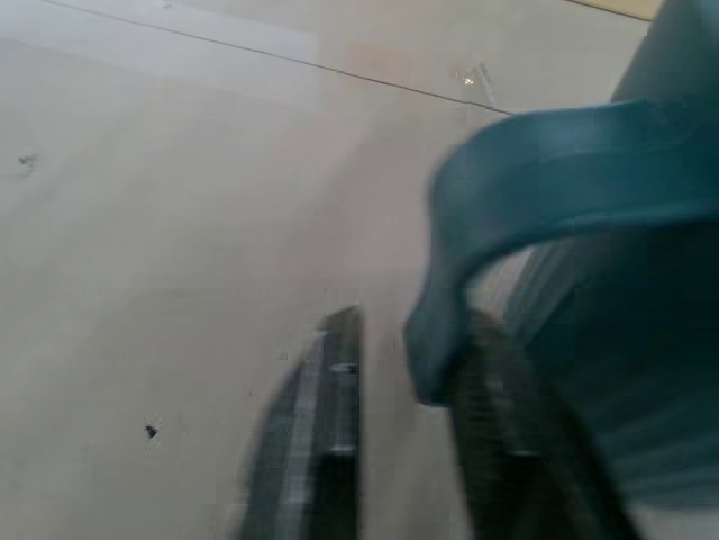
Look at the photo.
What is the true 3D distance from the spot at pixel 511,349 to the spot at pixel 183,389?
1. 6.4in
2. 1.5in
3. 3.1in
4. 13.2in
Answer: 3
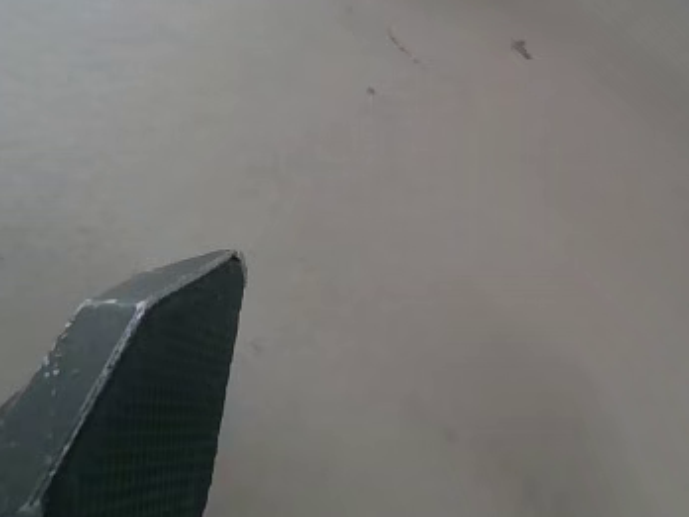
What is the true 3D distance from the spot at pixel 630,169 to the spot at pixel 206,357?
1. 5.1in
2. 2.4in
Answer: 1
